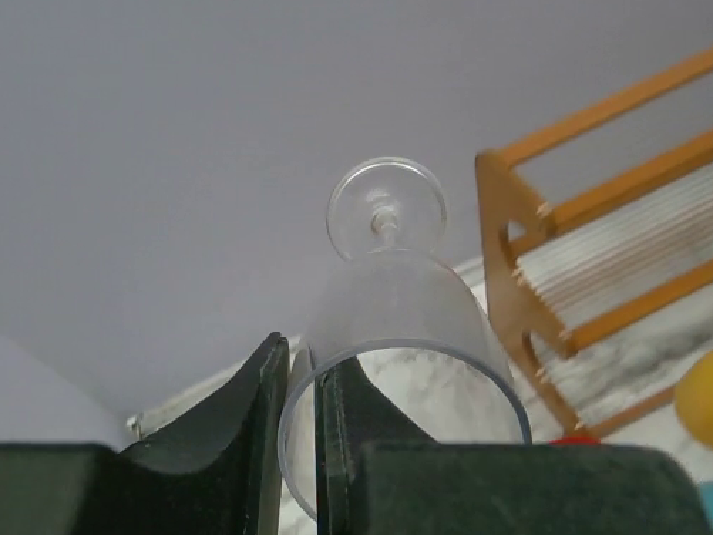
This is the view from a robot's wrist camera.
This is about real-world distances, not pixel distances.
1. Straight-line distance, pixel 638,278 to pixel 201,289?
56.0 centimetres
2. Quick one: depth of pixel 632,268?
74.8 centimetres
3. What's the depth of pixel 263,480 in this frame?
7.9 centimetres
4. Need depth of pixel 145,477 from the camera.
3.9 centimetres
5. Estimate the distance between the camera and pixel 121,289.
63.0 centimetres
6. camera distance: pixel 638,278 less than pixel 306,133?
no
